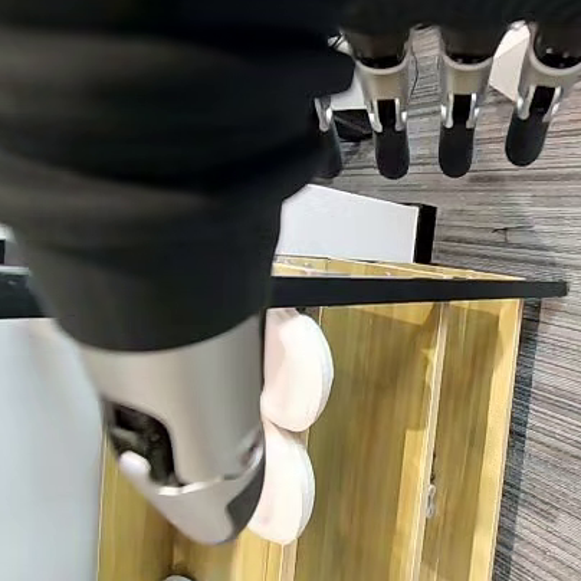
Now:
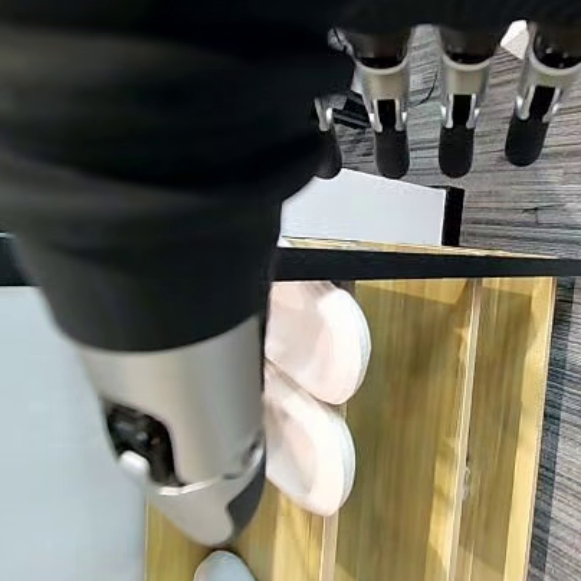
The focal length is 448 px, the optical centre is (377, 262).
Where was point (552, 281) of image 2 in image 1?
[520, 301]
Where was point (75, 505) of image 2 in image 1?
[29, 528]
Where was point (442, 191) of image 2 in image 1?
[414, 209]
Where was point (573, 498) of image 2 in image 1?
[536, 515]
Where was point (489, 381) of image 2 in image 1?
[457, 399]
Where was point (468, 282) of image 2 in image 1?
[435, 304]
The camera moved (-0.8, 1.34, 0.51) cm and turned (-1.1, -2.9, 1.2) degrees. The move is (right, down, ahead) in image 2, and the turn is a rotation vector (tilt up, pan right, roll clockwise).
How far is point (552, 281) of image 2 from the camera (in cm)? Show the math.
Match in image 1: (520, 301)
Lens distortion: small
Corrected for the turn = (520, 301) rotated by (1.1, 2.9, -1.2) degrees = (546, 290)
Disparity in y = 290 − 281 = 9 px, too small to triangulate
Estimated depth ≈ 60.6 cm
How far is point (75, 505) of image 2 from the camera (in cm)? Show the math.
Match in image 1: (29, 528)
Lens distortion: small
Corrected for the turn = (29, 528) rotated by (1.1, 2.9, -1.2) degrees = (73, 514)
Disparity in y = 514 − 505 = 9 px, too small to triangulate
Estimated depth ≈ 42.5 cm
